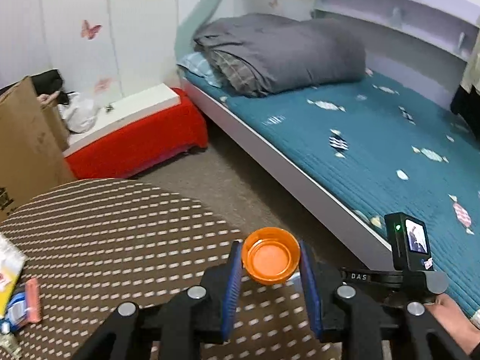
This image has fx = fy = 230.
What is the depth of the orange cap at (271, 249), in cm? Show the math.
Actual size ≈ 3.1 cm
Edges: (271, 226), (271, 284)
Size in pixels = 284 − 226 = 58 px
Distance = focal length × actual size ÷ size in pixels = 230 × 3.1 ÷ 58 = 12.3 cm
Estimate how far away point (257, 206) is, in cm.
111.1
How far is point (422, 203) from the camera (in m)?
0.588
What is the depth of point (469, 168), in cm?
72.2
